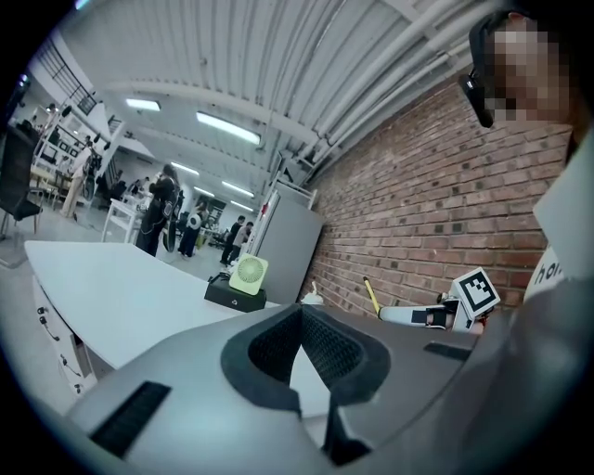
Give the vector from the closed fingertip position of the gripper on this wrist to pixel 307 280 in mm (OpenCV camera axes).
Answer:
(72, 392, 1246)

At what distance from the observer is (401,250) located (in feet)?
1.974

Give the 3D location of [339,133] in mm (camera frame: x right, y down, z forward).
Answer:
(455, -1185, 1370)

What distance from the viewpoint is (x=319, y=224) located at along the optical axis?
1359 millimetres

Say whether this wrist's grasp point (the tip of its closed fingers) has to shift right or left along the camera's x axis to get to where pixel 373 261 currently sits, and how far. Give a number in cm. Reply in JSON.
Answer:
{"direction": "right", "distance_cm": 41.4}

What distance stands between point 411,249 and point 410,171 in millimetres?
487

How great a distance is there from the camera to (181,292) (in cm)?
41.7

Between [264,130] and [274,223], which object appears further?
[264,130]

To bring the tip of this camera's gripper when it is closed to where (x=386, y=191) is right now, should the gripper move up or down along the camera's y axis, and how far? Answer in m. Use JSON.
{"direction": "up", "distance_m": 0.348}

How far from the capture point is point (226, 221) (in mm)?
4135

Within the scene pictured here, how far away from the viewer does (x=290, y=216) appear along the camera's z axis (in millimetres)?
1247

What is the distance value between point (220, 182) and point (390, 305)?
495.9 cm

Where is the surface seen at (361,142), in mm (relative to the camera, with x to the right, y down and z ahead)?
(708, -1074, 1357)

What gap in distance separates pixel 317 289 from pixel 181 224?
5.321 m

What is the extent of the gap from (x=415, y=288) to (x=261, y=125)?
2889 millimetres

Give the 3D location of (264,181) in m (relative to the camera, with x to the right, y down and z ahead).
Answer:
(-1.028, -1.586, 3.845)

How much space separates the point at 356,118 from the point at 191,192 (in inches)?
198.70

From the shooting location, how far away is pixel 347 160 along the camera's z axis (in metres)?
1.534

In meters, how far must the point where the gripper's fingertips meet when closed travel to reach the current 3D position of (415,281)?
0.626

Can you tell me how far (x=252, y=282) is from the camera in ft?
1.868

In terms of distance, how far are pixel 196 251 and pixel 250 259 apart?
390.6cm

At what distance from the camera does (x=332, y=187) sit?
5.417 feet

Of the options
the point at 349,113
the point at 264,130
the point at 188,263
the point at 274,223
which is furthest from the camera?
the point at 188,263

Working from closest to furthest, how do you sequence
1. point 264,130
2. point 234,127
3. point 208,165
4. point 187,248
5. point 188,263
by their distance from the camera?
point 234,127
point 264,130
point 188,263
point 187,248
point 208,165

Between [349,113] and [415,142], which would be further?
[349,113]

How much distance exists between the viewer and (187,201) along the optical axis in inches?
153.34

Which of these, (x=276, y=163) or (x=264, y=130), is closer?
(x=264, y=130)
